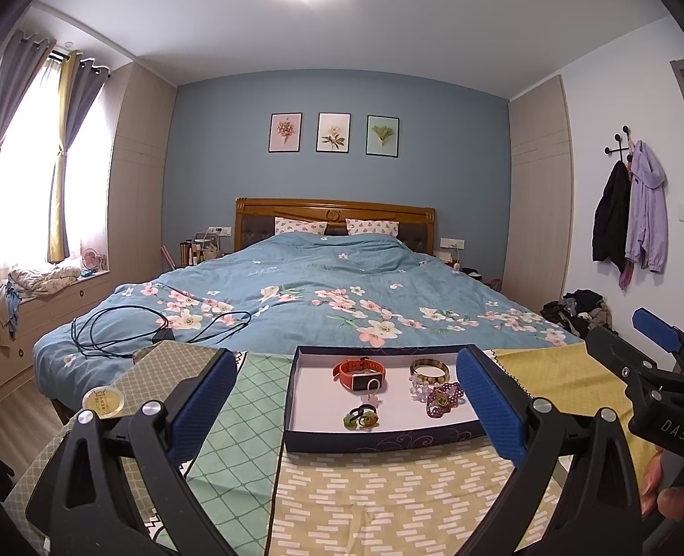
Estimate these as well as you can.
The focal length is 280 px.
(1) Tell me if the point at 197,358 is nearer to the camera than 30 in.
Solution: yes
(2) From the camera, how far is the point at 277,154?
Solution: 230.5 cm
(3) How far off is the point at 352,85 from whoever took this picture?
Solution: 215.4 cm
